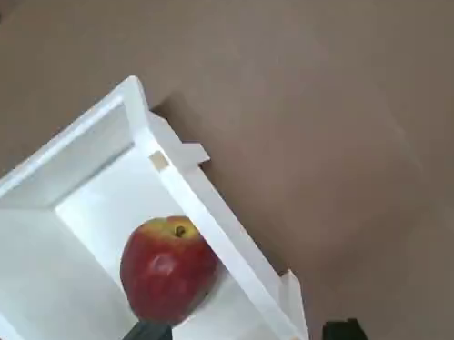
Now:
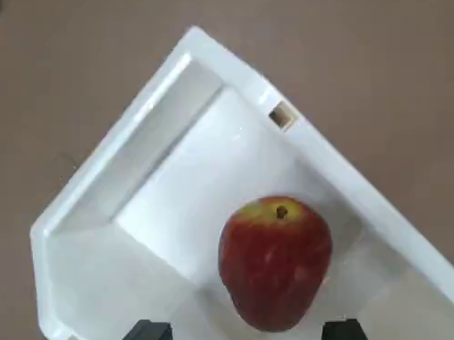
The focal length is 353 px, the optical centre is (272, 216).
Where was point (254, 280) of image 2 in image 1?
[140, 281]
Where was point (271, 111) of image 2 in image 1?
[150, 154]
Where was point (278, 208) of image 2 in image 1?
[178, 227]
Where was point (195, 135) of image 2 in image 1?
[134, 154]
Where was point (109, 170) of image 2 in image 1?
[47, 169]
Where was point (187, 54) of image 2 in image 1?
[120, 96]
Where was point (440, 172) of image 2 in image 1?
[332, 227]
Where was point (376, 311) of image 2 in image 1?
[257, 333]
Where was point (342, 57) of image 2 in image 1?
[264, 118]
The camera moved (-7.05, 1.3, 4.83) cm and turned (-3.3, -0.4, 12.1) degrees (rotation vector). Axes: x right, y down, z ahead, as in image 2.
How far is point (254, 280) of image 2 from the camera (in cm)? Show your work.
Same point in image 1: (140, 281)
Lens distortion: small
With the camera's turn undone = (140, 281) rotated by (3.3, 0.4, -12.1) degrees = (158, 286)
Shift in x = 158 - 254 = -96 px
Pixels from centre = 158 - 272 = -114 px
Depth = (focal length * move right - pixels from centre * move ahead) / shift = (353 * (-7.05) - (-114) * 4.83) / (-96) = (-2488.65 - (-550.62)) / (-96) = -1938.03 / (-96) = 20.2 cm
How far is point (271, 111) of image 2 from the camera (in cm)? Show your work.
Same point in image 1: (150, 154)
Lens distortion: small
With the camera's turn undone = (150, 154) rotated by (3.3, 0.4, -12.1) degrees = (139, 160)
Shift in x = 139 - 271 = -132 px
Pixels from centre = 139 - 272 = -133 px
Depth = (focal length * move right - pixels from centre * move ahead) / shift = (353 * (-7.05) - (-133) * 4.83) / (-132) = (-2488.65 - (-642.39)) / (-132) = -1846.26 / (-132) = 14.0 cm
